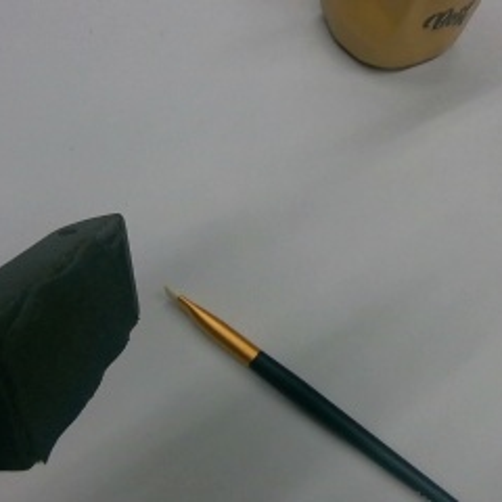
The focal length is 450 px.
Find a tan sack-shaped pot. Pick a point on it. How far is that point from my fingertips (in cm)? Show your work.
Where the fingertips would meet: pixel (363, 276), depth ≈ 11.2 cm
Tan sack-shaped pot: pixel (398, 30), depth ≈ 21.8 cm
Forward = object depth - fingertip depth = 21.8 - 11.2 = 10.6 cm
Right of the fingertips ≈ 2.7 cm
Down from the fingertips ≈ -11.3 cm
Straight-line distance = √(forward² + right² + down²) = √(10.6² + 2.7² + (-11.3)²) = 15.7 cm
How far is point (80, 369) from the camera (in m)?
0.071
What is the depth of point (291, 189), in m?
0.200
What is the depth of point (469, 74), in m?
0.258
